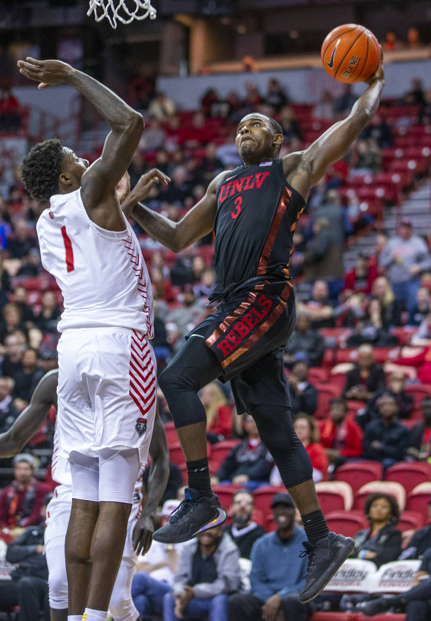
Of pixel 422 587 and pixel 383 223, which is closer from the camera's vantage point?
pixel 422 587

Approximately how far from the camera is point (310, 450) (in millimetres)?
17891

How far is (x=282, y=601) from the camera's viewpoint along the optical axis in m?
14.6

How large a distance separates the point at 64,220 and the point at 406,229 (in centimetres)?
1823

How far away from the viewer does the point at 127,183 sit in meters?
9.84

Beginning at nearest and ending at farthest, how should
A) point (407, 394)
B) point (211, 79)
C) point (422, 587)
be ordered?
1. point (422, 587)
2. point (407, 394)
3. point (211, 79)

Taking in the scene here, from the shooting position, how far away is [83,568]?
7953mm

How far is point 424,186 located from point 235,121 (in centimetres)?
701

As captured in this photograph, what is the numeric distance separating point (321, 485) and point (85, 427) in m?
9.31

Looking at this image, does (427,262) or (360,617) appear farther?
(427,262)

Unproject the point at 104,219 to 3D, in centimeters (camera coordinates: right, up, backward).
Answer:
(-50, 41, -784)

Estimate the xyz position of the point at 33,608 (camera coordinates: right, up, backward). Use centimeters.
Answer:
(-163, -268, -1562)

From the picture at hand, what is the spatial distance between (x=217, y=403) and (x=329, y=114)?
19.6 m

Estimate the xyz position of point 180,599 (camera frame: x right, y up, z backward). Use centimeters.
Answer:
(-31, -251, -1511)

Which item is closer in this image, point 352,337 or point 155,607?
point 155,607

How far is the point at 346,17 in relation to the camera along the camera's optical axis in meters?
48.7

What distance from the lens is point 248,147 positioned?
8.91m

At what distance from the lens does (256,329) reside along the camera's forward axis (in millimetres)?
8219

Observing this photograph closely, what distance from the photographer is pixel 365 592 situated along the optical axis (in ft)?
49.4

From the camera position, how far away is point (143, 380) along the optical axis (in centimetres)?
800

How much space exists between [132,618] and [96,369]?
2679mm

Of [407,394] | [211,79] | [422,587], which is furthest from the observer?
[211,79]

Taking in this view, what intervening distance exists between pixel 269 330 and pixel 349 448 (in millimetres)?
10603
